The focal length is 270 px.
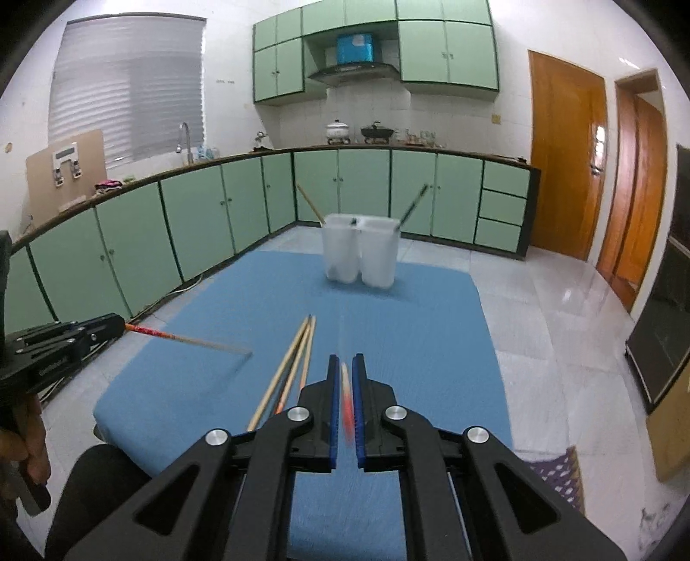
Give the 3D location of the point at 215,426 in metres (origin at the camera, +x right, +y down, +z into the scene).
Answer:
(-0.155, 0.157, 0.261)

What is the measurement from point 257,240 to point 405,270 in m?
1.755

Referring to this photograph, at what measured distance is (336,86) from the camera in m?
2.132

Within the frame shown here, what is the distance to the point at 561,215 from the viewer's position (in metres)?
1.861

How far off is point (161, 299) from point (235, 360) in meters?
1.417

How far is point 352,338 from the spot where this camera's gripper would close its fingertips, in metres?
0.271

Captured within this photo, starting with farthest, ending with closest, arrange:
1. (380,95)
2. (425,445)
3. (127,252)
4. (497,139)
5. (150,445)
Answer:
(380,95)
(497,139)
(127,252)
(150,445)
(425,445)

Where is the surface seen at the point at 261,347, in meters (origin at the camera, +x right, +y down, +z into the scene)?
(-0.127, 0.080, 0.382)

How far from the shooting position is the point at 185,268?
1480 millimetres

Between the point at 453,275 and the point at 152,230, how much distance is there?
60.09 inches

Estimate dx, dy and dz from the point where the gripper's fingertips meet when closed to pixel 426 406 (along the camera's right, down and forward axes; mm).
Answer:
(96, 98, 158)

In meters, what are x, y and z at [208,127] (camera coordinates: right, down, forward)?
(-1.228, -1.491, 1.794)

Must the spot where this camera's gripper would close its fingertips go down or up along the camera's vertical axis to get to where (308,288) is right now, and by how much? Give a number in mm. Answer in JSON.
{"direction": "up", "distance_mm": 49}

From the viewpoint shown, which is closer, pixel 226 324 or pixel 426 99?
pixel 226 324

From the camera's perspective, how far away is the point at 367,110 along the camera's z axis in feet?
7.113

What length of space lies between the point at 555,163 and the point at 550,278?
1.173m

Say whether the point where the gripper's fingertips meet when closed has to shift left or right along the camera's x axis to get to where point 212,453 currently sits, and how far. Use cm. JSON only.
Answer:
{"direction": "left", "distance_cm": 3.6}

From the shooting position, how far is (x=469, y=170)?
1671 millimetres

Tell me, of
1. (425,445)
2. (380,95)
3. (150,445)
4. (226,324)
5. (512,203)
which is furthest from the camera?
(380,95)

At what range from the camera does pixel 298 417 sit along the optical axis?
0.074m

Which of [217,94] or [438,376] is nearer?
[438,376]

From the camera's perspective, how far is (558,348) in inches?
38.97

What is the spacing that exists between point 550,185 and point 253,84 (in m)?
3.150

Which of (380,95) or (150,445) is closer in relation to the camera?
(150,445)

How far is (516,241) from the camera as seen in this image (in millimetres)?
1767

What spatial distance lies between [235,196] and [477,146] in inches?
83.97

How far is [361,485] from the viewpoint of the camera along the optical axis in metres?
0.209
